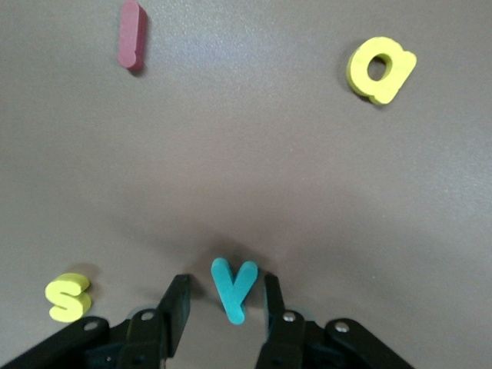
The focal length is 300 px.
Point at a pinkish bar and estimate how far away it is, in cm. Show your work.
Location: (133, 34)
Opposite edges: (119, 35), (145, 37)
Apparent span = √((145 - 119)² + (37 - 35)²) = 26 px
Real span ≈ 1.1 cm
Depth = focal length × real span / apparent span = 300 × 1.1 / 26 = 12.7 cm
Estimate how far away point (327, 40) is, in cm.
13.6
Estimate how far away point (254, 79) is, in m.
0.140
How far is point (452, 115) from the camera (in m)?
0.139
